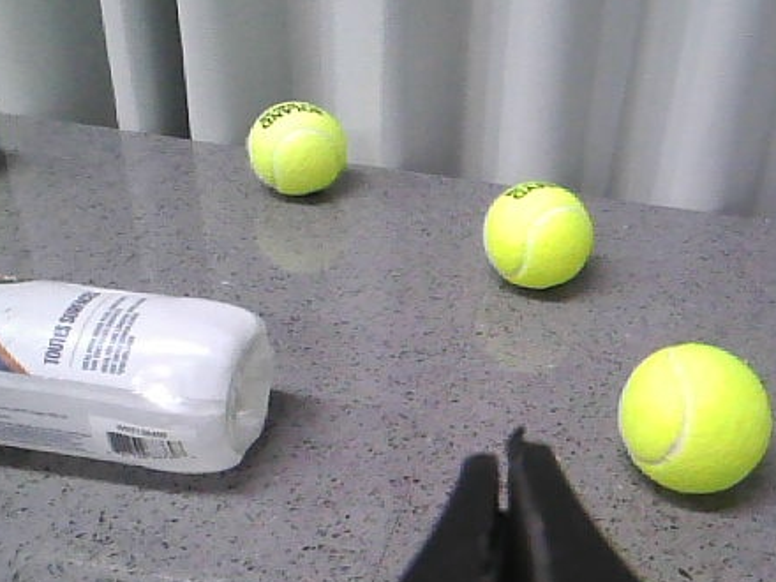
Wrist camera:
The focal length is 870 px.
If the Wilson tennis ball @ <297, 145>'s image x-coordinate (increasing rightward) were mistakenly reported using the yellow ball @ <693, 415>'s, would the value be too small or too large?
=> Too large
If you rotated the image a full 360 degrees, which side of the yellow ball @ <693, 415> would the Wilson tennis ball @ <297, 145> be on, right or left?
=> Left
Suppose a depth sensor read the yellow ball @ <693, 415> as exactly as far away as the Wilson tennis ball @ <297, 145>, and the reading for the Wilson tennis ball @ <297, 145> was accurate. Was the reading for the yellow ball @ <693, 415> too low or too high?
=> Too high
